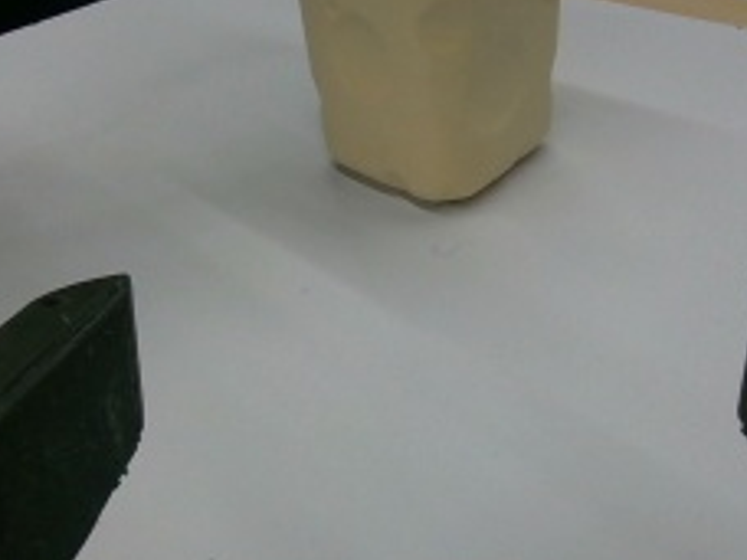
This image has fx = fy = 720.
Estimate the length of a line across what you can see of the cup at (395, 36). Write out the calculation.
Physical size ~ 9.7 cm
Endpoints: (306, 36), (555, 36)
Apparent size = 555 - 306 = 249 px
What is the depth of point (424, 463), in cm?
19.8
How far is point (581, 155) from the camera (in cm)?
31.1
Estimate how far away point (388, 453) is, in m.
0.202
